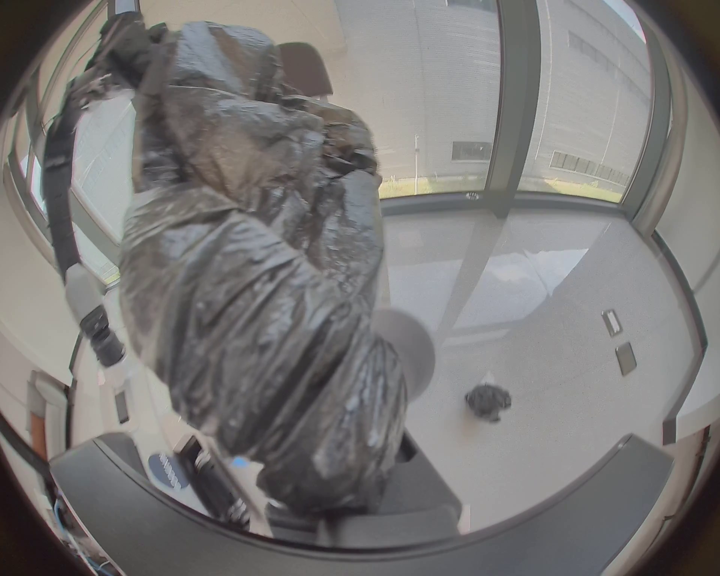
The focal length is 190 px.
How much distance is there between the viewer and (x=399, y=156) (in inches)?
31.18

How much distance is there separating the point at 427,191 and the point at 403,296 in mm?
625

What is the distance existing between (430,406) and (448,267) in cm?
50.9

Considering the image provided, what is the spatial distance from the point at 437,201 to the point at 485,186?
0.32m

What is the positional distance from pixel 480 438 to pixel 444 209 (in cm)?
98.3

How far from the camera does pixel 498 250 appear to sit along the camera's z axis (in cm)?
73.0

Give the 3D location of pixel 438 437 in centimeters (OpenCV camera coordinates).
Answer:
(21.4, 40.4, 42.1)

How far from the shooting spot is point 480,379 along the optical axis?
0.48 m

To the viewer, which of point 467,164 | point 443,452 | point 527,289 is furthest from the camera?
point 467,164

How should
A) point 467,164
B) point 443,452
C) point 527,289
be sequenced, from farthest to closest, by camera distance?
1. point 467,164
2. point 527,289
3. point 443,452

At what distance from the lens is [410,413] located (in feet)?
1.55

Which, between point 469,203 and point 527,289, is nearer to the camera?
point 527,289

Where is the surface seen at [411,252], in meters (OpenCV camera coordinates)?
(0.223, -0.153, 0.803)

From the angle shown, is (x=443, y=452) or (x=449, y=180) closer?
(x=443, y=452)

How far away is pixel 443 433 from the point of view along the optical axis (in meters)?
0.42

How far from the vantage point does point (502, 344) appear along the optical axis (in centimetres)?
51.7

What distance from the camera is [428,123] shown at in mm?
657

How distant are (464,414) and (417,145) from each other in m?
1.05

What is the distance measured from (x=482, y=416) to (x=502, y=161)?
1.02m

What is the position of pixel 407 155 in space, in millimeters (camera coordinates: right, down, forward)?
(225, -621, 783)

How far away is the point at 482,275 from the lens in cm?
67.7

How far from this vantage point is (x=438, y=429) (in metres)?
0.43

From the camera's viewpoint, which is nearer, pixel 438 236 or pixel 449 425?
pixel 449 425
